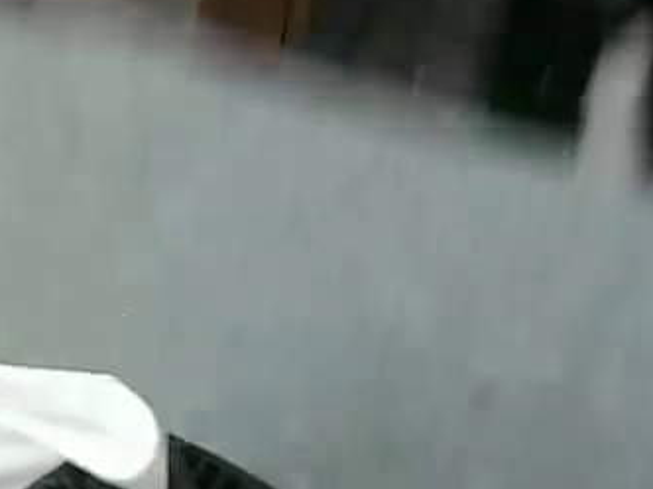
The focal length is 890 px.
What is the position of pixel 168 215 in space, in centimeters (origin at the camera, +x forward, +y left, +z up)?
(44.8, 8.0, 1.5)

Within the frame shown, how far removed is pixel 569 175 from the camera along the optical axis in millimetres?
491

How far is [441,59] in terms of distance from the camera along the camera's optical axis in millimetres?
1478

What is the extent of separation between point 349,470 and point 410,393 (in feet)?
0.155

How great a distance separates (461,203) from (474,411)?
113 millimetres

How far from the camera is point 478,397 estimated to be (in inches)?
16.47

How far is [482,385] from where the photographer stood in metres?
0.422

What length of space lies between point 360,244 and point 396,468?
0.378 ft

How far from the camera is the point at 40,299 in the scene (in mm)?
415

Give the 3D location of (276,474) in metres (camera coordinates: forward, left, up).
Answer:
(0.386, 0.021, -0.101)

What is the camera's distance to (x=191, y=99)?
0.489 meters

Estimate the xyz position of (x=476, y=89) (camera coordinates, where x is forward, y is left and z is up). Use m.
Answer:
(1.434, -0.226, 0.236)

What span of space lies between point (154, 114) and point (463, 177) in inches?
6.56

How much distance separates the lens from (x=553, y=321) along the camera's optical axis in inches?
17.48

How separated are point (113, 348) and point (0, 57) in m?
0.192

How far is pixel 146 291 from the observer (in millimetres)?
424

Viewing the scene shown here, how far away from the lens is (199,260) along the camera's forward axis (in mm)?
437

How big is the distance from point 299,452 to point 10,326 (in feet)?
0.484

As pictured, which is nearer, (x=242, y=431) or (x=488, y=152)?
(x=242, y=431)
